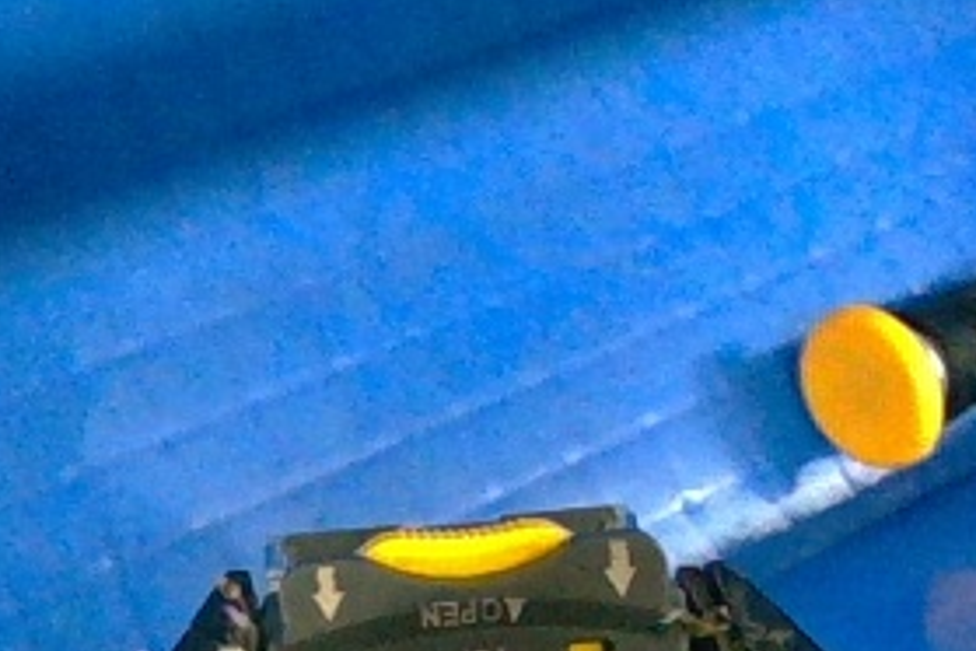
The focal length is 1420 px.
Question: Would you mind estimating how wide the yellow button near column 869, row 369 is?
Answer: 3.4 cm

